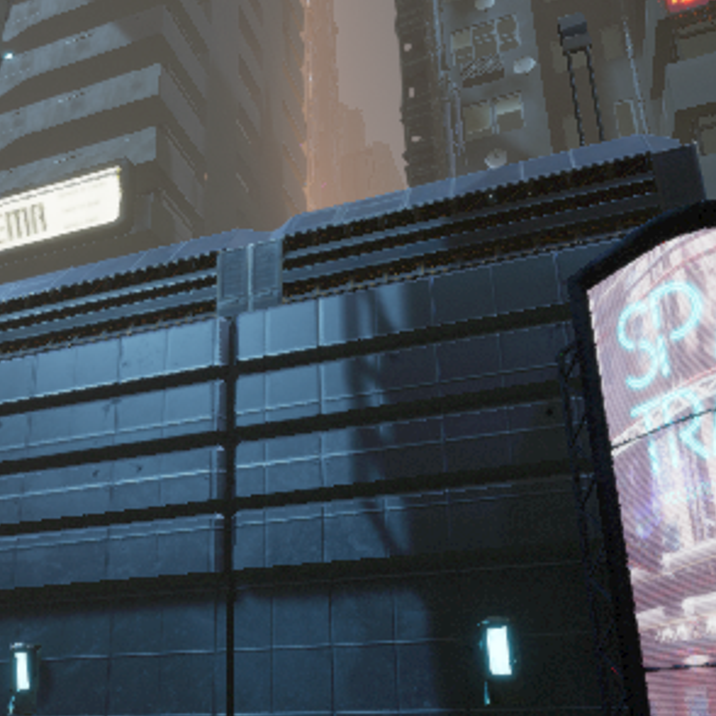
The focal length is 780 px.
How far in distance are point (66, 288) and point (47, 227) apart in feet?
59.5

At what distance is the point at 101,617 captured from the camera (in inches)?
381

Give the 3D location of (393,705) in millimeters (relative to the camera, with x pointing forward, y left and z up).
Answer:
(8249, -381, -3854)

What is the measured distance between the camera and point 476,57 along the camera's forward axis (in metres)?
26.2

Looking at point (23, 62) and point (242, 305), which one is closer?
point (242, 305)

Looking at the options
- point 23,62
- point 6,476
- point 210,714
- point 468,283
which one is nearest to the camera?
point 210,714

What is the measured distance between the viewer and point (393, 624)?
8.63 metres

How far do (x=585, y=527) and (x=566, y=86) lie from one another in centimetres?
2124

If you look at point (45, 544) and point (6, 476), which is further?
point (6, 476)

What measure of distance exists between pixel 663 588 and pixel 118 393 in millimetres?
7472

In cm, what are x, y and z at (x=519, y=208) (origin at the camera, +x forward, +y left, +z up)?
(1073, -207, 189)

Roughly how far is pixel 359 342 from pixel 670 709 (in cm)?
541

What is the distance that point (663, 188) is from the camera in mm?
10240

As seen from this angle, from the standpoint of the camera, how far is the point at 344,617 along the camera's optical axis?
881 cm

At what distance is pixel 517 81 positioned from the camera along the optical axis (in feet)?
82.7

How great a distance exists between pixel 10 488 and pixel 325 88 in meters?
68.9

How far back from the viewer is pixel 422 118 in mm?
27573

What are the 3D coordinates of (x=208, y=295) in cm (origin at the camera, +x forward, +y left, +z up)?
(1162, 225, 87)

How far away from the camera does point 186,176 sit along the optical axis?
31.7 m

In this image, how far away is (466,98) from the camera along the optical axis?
25.5 m

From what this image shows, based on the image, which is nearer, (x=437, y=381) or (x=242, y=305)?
(x=437, y=381)

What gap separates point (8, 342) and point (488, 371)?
25.8ft

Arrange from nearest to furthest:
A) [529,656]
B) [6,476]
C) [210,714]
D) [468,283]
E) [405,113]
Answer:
[529,656], [210,714], [468,283], [6,476], [405,113]
